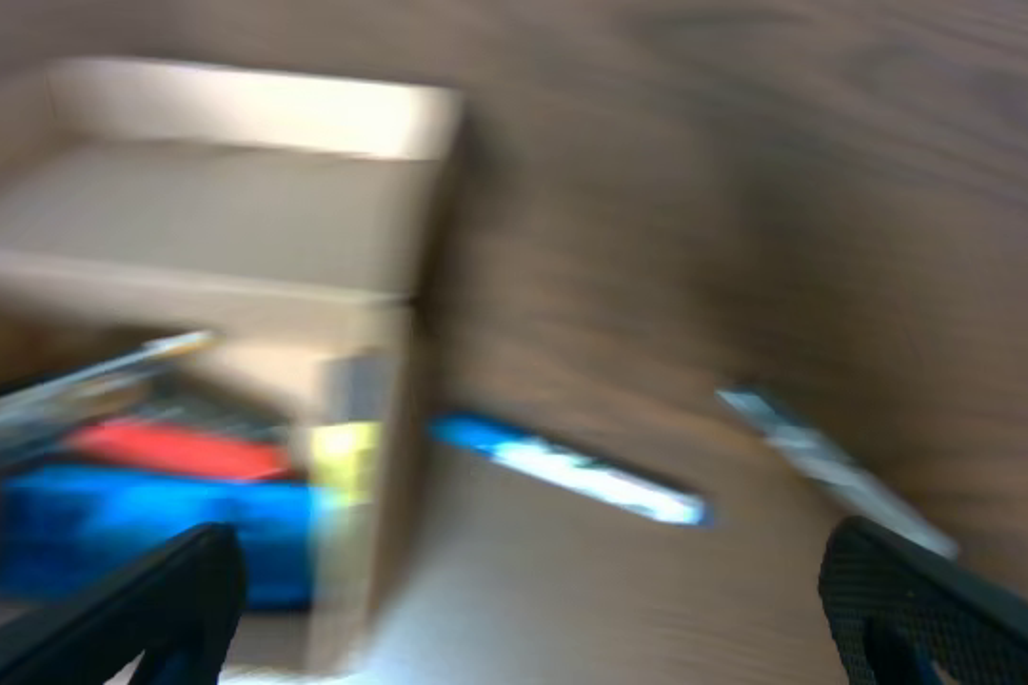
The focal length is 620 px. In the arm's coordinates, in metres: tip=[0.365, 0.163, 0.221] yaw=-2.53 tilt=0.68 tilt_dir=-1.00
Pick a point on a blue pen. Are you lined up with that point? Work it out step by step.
Blue pen: at (570, 472)
Where the gripper would land if lowered straight down: (511, 518)
Gap right in the image ≈ 0.028 m
Gap up in the image ≈ 0.023 m
Image right, in the arm's axes = (cos(yaw), sin(yaw)) = (cos(-2.53), sin(-2.53)) = (-0.819, -0.574)
Image up, in the arm's axes = (-sin(yaw), cos(yaw)) = (0.574, -0.819)
Move = gap right * image right + gap up * image up = 0.028 * (-0.819, -0.574) + 0.023 * (0.574, -0.819) = (-0.010, -0.035) m
Goal = tip + move = (0.365, 0.163) + (-0.010, -0.035) = (0.355, 0.128) m
Distance to move = sqrt((-0.010)^2 + (-0.035)^2) = 0.036 m
Lined up (within 0.02 m)? 0.036 >= 0.02, so no
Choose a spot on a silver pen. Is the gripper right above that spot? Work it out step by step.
Silver pen: at (836, 467)
Where the gripper would land if lowered straight down: (511, 518)
Gap right in the image ≈ 0.168 m
Gap up in the image ≈ 0.027 m
Image right, in the arm's axes = (cos(yaw), sin(yaw)) = (cos(-2.53), sin(-2.53)) = (-0.819, -0.574)
Image up, in the arm's axes = (-sin(yaw), cos(yaw)) = (0.574, -0.819)
Move = gap right * image right + gap up * image up = 0.168 * (-0.819, -0.574) + 0.027 * (0.574, -0.819) = (-0.122, -0.119) m
Goal = tip + move = (0.365, 0.163) + (-0.122, -0.119) = (0.243, 0.044) m
Distance to move = sqrt((-0.122)^2 + (-0.119)^2) = 0.170 m
Lined up (within 0.02 m)? 0.170 >= 0.02, so no
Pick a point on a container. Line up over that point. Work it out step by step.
Container: at (227, 210)
Where the gripper would land if lowered straight down: (511, 518)
Gap right in the image ≈ -0.131 m
Gap up in the image ≈ 0.136 m
Image right, in the arm's axes = (cos(yaw), sin(yaw)) = (cos(-2.53), sin(-2.53)) = (-0.819, -0.574)
Image up, in the arm's axes = (-sin(yaw), cos(yaw)) = (0.574, -0.819)
Move = gap right * image right + gap up * image up = -0.131 * (-0.819, -0.574) + 0.136 * (0.574, -0.819) = (0.185, -0.036) m
Goal = tip + move = (0.365, 0.163) + (0.185, -0.036) = (0.550, 0.127) m
Distance to move = sqrt(0.185^2 + (-0.036)^2) = 0.188 m
Already lined up (within 0.02 m)? 0.188 >= 0.02, so no
